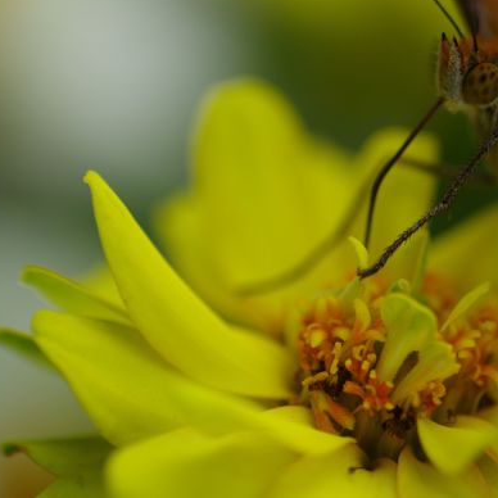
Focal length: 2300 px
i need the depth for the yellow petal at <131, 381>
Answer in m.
0.113
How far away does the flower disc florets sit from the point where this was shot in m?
0.119
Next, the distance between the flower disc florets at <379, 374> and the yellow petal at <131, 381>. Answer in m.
0.013
